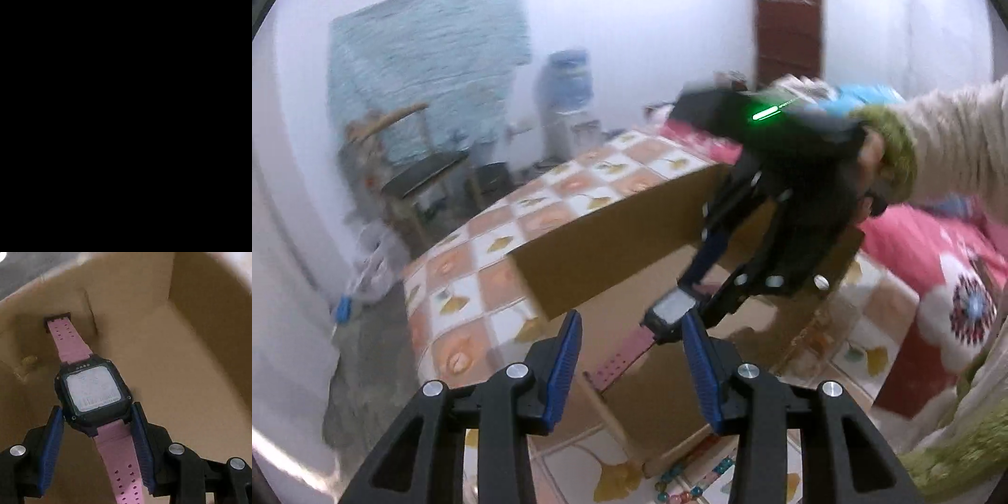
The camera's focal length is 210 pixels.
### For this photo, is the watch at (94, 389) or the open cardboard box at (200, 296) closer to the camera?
watch

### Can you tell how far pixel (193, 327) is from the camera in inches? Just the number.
9.7

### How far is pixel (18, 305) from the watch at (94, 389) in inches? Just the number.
3.8

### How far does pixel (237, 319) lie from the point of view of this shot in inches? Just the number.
7.0

